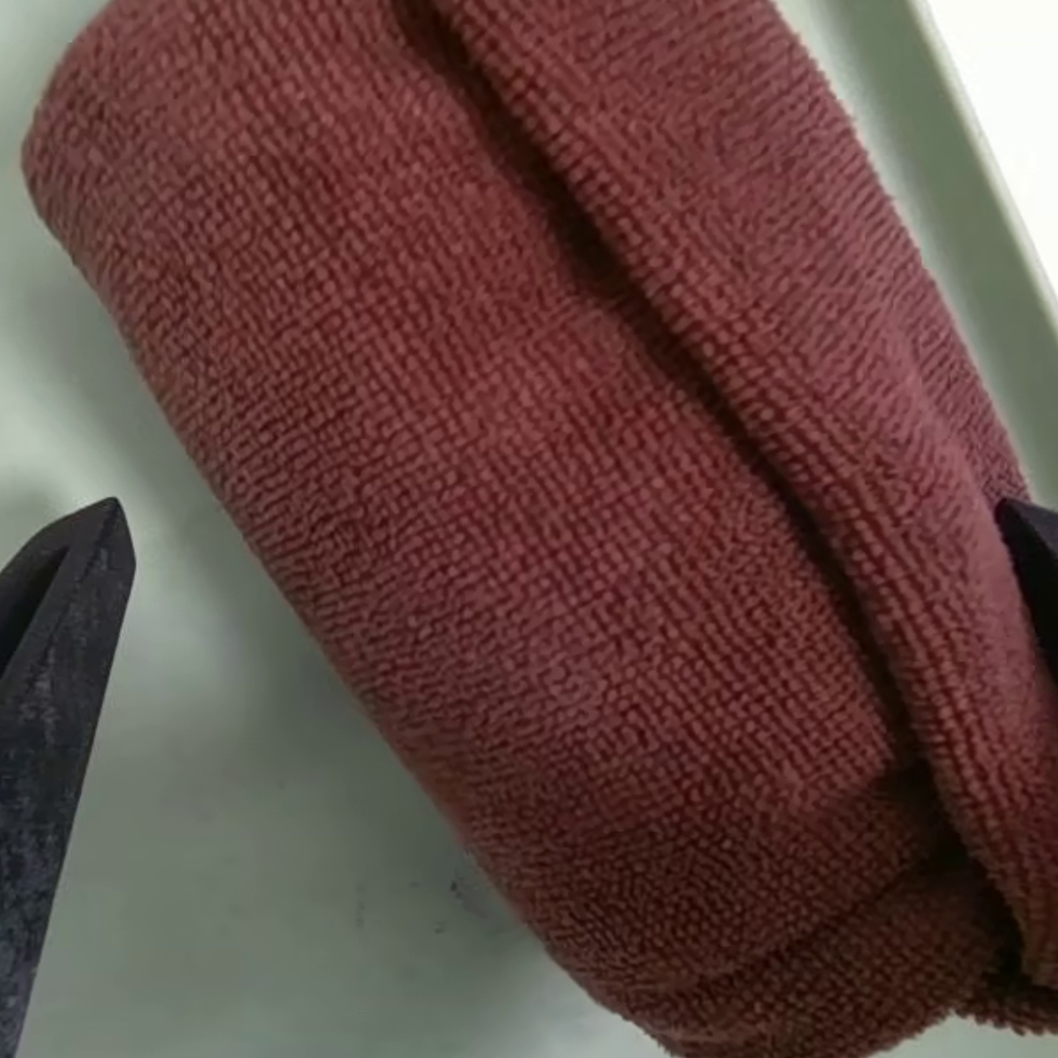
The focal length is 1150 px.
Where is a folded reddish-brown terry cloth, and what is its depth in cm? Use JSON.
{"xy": [575, 512], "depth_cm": 10.3}
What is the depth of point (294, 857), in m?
0.146
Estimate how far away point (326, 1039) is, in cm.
14.5
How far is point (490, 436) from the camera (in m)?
0.103
